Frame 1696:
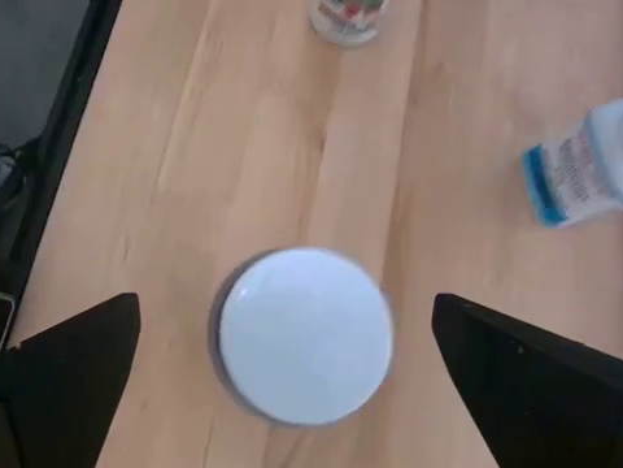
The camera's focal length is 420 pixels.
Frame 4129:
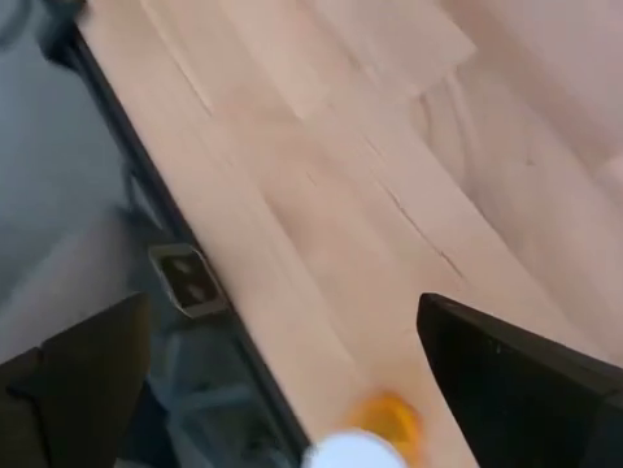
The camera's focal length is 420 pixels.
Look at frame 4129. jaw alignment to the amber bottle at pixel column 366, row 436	3.6 cm right, then 7.9 cm down.
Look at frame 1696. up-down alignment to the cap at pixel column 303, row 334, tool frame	1.1 cm down.
